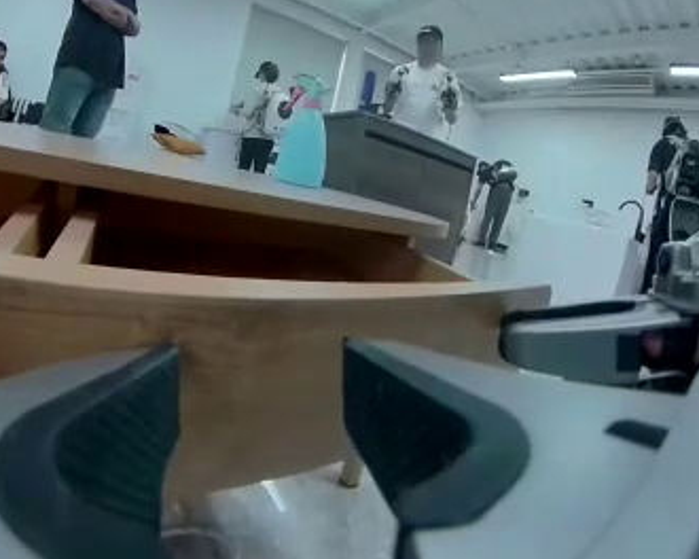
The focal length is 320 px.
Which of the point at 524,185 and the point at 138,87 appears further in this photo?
the point at 524,185

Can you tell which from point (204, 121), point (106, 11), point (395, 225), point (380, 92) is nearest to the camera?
point (395, 225)

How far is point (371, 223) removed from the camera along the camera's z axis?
0.291 metres

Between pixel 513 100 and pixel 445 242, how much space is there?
481.6cm

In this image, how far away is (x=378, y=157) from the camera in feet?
3.741

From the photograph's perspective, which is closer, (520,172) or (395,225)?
(395,225)

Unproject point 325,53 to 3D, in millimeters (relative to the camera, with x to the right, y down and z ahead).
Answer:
(-189, -2956, 3569)

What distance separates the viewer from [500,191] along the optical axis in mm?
4612

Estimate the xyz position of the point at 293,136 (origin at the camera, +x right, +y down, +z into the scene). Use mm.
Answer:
(-82, -222, 461)

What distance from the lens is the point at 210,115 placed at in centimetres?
295.7

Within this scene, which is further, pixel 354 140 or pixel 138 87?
pixel 138 87

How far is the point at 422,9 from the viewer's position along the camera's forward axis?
2.842 m

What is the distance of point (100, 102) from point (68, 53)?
0.292 metres

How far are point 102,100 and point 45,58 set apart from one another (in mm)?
2214

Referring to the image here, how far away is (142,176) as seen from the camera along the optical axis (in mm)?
161

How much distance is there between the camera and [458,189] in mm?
1509

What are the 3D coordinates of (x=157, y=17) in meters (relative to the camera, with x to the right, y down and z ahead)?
(-1.892, -2.682, 2.167)

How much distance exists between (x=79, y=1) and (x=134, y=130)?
6.977 ft

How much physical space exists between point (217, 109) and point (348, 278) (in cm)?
347.6

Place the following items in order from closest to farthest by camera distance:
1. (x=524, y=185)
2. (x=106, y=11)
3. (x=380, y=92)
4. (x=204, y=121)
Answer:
1. (x=106, y=11)
2. (x=204, y=121)
3. (x=380, y=92)
4. (x=524, y=185)

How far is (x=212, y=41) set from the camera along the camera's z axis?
8.625 ft

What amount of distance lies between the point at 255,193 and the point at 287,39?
4.185 metres

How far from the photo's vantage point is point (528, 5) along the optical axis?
2.595 m
